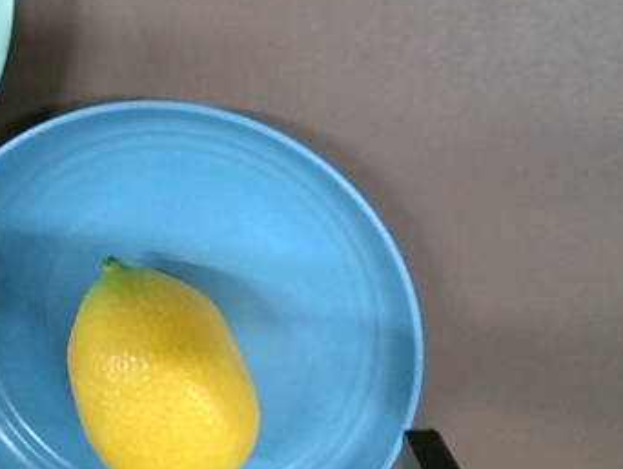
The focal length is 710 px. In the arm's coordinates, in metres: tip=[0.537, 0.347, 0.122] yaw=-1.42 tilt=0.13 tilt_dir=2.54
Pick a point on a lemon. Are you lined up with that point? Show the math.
Lemon: at (163, 389)
Where the gripper would land: (239, 275)
Error right in the picture ≈ -0.020 m
Error up in the picture ≈ -0.021 m
Picture right, in the arm's axes = (cos(yaw), sin(yaw)) = (cos(-1.42), sin(-1.42)) = (0.150, -0.989)
Picture up, in the arm's axes = (-sin(yaw), cos(yaw)) = (0.989, 0.150)
Move = error right × picture right + error up × picture up = -0.020 × (0.150, -0.989) + (-0.021) × (0.989, 0.150) = (-0.024, 0.017) m
Goal = tip + move = (0.537, 0.347) + (-0.024, 0.017) = (0.513, 0.364) m
Distance to move = √((-0.024)² + 0.017²) = 0.029 m
Lined up (within 0.02 m)? 0.029 ≥ 0.02, so no
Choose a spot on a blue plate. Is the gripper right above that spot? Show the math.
Blue plate: at (192, 190)
Where the gripper would land: (239, 275)
Error right in the picture ≈ -0.017 m
Error up in the picture ≈ 0.034 m
Picture right, in the arm's axes = (cos(yaw), sin(yaw)) = (cos(-1.42), sin(-1.42)) = (0.150, -0.989)
Picture up, in the arm's axes = (-sin(yaw), cos(yaw)) = (0.989, 0.150)
Move = error right × picture right + error up × picture up = -0.017 × (0.150, -0.989) + 0.034 × (0.989, 0.150) = (0.031, 0.022) m
Goal = tip + move = (0.537, 0.347) + (0.031, 0.022) = (0.568, 0.369) m
Distance to move = √(0.031² + 0.022²) = 0.038 m
Lined up (within 0.02 m)? 0.038 ≥ 0.02, so no
